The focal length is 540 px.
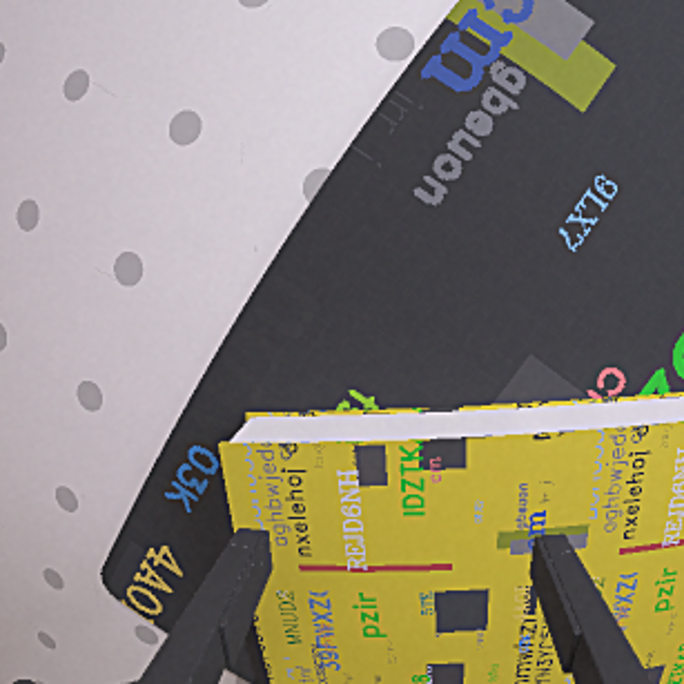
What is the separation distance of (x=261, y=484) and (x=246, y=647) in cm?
11.6

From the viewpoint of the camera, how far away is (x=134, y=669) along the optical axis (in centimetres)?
24.5

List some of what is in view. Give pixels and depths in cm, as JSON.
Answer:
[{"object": "book", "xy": [457, 526], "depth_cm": 16.5}]

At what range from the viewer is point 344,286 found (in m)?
0.185

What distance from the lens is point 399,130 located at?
17.2 cm

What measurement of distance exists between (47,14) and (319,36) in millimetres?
128

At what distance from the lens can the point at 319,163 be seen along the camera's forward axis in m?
0.180

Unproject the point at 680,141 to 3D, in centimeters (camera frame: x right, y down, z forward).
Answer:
(12.1, -7.4, 15.7)

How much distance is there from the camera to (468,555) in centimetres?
16.6

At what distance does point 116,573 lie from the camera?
0.748 ft

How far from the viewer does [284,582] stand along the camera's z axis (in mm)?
178

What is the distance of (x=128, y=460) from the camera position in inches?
8.45

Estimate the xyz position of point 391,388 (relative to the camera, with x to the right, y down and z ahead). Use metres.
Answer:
(0.017, 0.017, 0.190)
